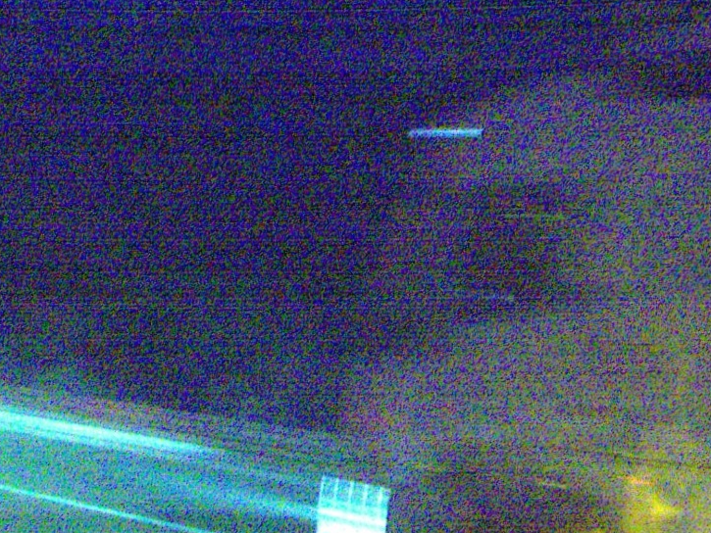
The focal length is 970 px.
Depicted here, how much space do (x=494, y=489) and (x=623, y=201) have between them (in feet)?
5.70

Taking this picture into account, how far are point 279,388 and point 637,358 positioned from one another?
20.4 meters

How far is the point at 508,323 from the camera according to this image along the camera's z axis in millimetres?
5839

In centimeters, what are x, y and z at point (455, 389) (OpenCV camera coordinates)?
(58, 71, 588)

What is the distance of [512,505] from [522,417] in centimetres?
50

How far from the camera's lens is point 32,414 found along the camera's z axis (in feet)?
49.3

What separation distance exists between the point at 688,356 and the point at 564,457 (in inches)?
32.9

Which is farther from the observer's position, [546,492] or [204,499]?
[204,499]

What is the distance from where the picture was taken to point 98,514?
1013 centimetres

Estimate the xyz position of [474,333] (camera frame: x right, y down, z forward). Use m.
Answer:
(0.69, 0.40, 5.92)

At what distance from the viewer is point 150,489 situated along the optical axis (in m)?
14.2

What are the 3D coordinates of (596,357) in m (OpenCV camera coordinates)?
(1.33, 0.50, 5.68)

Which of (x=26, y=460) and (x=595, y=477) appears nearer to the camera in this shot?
(x=595, y=477)

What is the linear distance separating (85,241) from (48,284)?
3610mm

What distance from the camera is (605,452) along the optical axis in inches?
219

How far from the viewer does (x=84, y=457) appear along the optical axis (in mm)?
14802

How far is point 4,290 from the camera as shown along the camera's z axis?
3867 cm

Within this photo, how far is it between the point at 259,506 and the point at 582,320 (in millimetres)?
8641

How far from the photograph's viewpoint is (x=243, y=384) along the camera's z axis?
2635 cm

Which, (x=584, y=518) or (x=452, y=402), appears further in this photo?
(x=452, y=402)

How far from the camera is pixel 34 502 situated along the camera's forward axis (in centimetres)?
1049

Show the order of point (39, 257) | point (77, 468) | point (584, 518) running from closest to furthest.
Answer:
1. point (584, 518)
2. point (77, 468)
3. point (39, 257)

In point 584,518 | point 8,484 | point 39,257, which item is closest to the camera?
point 584,518
